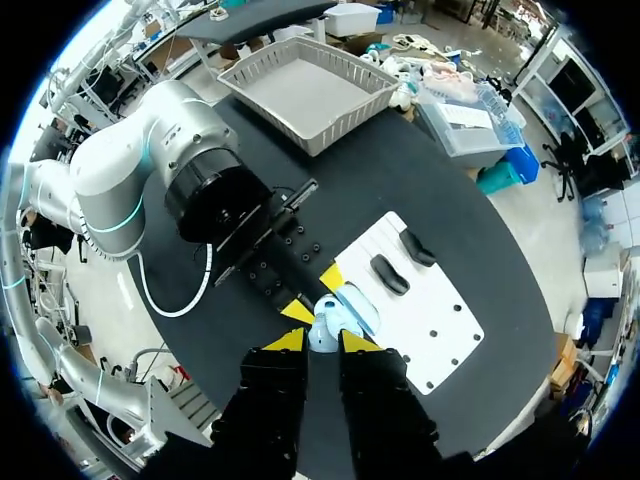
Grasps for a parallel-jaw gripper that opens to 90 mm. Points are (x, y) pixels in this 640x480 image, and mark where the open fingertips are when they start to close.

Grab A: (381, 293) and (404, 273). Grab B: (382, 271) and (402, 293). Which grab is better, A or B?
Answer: A

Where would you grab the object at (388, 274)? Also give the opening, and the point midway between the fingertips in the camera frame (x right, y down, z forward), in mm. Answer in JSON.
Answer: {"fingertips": [[374, 286], [397, 264]], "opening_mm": 48, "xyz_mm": [93, 37, 307]}

